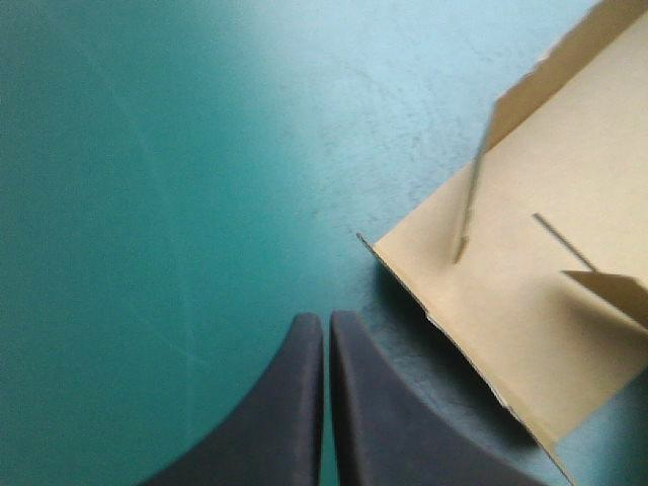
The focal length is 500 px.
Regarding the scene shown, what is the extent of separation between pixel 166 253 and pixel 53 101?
0.656 feet

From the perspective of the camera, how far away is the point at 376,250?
39.3cm

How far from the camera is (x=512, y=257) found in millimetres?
380

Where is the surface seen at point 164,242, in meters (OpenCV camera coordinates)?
(-0.131, 0.021, 0.425)

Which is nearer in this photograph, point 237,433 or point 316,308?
point 237,433

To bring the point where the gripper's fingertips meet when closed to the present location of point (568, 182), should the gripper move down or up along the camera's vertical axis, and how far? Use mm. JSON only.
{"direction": "up", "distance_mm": 59}

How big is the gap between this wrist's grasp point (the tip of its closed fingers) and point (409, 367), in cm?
26.9

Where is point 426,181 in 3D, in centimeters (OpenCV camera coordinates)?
(8.8, -3.0, 41.1)

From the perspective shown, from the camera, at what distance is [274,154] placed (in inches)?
17.23

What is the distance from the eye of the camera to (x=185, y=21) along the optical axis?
49.5 centimetres

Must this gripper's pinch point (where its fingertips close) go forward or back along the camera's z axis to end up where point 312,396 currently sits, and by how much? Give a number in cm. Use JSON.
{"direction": "back", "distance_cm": 3.7}

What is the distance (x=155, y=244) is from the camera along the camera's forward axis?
42.5cm

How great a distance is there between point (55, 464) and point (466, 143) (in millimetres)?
406

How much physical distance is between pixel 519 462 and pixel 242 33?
16.70 inches

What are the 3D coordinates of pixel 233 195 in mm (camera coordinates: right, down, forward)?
(-74, -19, 430)

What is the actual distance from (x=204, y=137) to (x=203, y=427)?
24.2 cm

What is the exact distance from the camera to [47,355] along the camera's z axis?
16.02 inches

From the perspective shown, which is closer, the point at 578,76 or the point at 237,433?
the point at 237,433

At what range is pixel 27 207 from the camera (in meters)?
0.45

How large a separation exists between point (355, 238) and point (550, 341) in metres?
0.16

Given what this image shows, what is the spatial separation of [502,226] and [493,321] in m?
0.07

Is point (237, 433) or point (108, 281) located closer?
point (237, 433)

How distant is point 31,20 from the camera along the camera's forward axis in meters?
0.52

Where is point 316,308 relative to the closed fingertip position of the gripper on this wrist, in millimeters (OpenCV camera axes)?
(-4, 39, 271)

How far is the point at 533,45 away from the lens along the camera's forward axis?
43.9 cm
